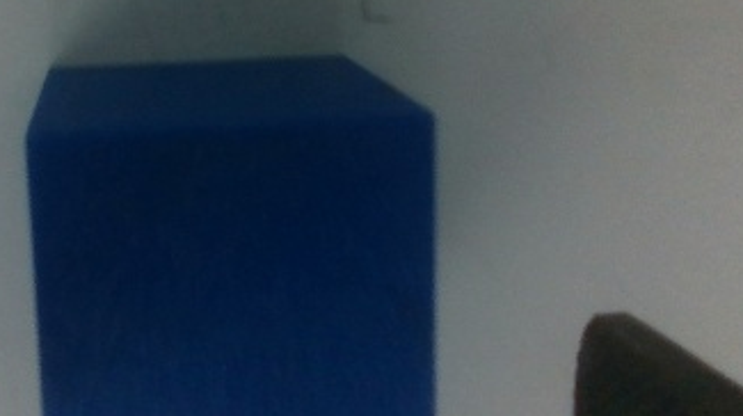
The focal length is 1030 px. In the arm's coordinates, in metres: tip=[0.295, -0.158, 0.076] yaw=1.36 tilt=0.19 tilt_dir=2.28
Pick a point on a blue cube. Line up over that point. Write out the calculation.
Blue cube: pixel (232, 284)
Going straight down, the gripper lands at: (267, 382)
Offset right in the image ≈ -0.004 m
Offset up in the image ≈ 0.013 m
Image right, in the arm's axes = (cos(yaw), sin(yaw)) = (cos(1.36), sin(1.36)) = (0.209, 0.978)
Image up, in the arm's axes = (-sin(yaw), cos(yaw)) = (-0.978, 0.209)
Move = offset right × image right + offset up × image up = -0.004 × (0.209, 0.978) + 0.013 × (-0.978, 0.209) = (-0.014, -0.001) m
New position = tip + move = (0.295, -0.158) + (-0.014, -0.001) = (0.281, -0.159) m
Length of the move = √((-0.014)² + (-0.001)²) = 0.014 m
Already lined up (within 0.02 m)? 0.014 < 0.02, so yes
